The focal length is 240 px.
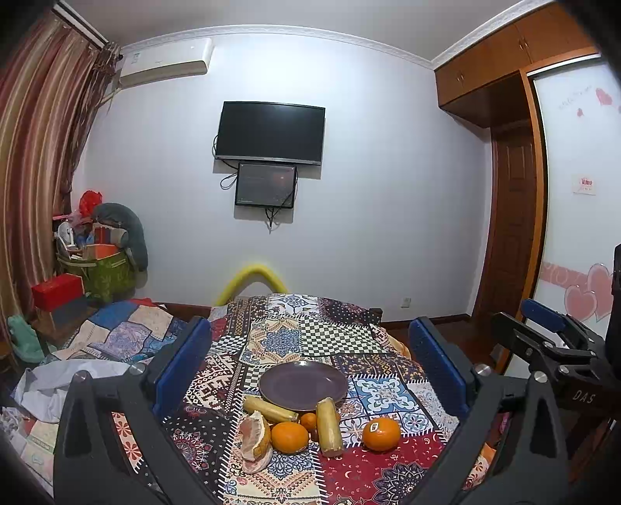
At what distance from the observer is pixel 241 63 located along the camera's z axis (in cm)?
137.5

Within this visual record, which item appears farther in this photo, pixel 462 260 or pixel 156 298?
pixel 462 260

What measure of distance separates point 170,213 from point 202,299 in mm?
687

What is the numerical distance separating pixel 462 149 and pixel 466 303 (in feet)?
5.08

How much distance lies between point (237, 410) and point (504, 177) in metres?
2.50

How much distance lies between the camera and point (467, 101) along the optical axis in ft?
4.49

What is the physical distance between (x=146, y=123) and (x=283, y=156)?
117.2 cm

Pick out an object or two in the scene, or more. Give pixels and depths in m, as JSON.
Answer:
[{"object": "patchwork-covered worktop", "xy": [299, 338], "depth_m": 0.695}, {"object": "purple plate", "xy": [304, 385], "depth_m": 0.478}, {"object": "fruits", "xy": [311, 427], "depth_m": 0.335}]

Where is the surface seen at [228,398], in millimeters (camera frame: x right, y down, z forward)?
(-166, 295, 389)

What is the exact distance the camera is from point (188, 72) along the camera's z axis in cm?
129.5

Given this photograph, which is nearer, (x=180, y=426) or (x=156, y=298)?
(x=180, y=426)

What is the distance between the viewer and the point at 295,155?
1.51 meters

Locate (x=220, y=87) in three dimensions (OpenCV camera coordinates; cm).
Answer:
(-68.1, -122.7, 139.4)

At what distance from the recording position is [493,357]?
1361 mm

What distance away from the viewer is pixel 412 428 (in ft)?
1.12

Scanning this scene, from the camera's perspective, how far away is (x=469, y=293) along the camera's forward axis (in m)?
2.06

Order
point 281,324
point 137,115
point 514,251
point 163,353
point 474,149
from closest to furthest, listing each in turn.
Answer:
point 163,353
point 281,324
point 137,115
point 514,251
point 474,149

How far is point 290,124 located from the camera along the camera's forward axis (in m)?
1.46
